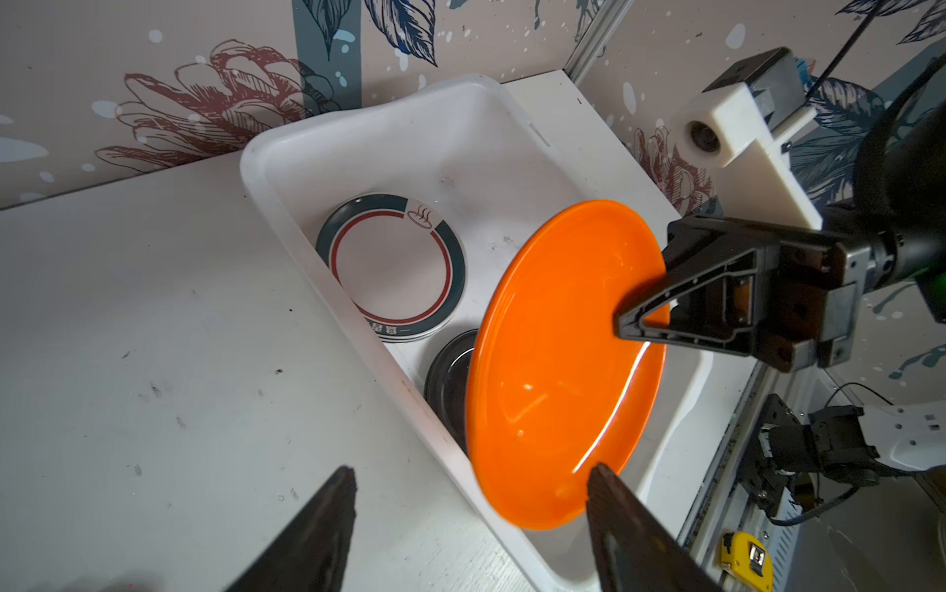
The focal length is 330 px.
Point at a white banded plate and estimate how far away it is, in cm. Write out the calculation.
Location: (392, 267)
Opposite edges: (353, 198), (443, 322)
Span in the image = sqrt((443 - 353)^2 + (322 - 198)^2) = 153 px
Physical span ≈ 18.0 cm
Distance = focal length * physical span / span in the image = 330 * 18.0 / 153 = 38.8 cm
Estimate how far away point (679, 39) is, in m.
0.65
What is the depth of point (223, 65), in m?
0.36
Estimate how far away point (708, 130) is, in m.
0.18
